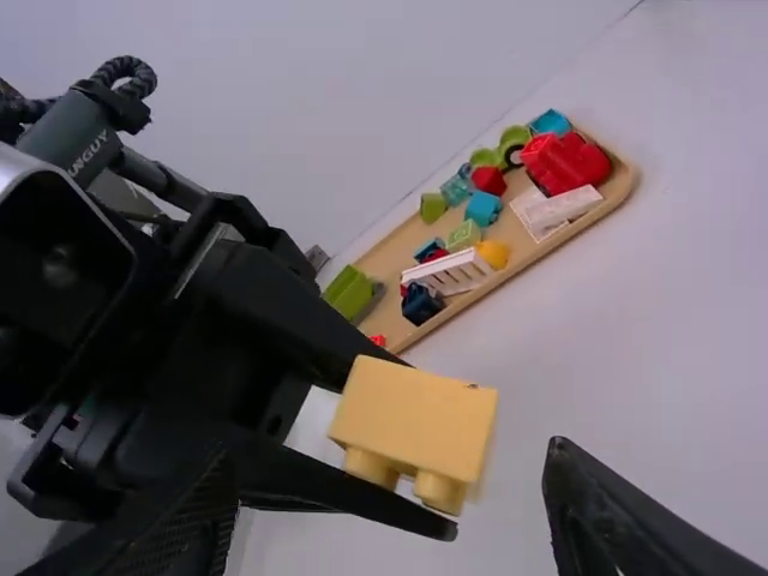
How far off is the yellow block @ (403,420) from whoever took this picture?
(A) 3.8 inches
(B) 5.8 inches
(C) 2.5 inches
(A) 3.8 inches
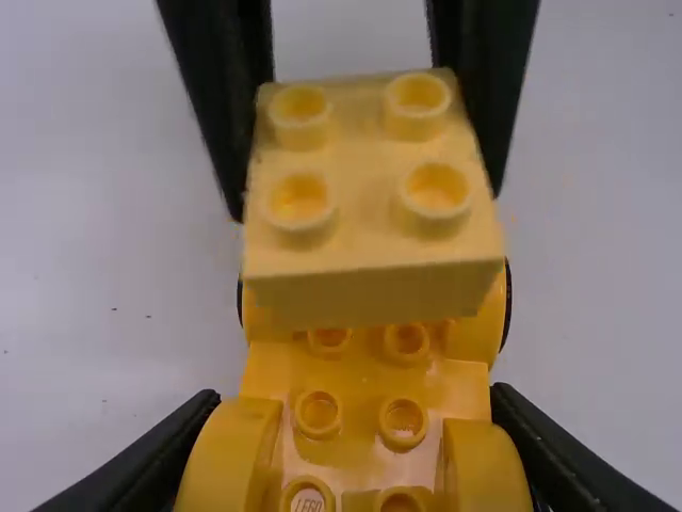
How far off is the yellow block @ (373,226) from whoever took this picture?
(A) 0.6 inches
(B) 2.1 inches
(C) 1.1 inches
(B) 2.1 inches
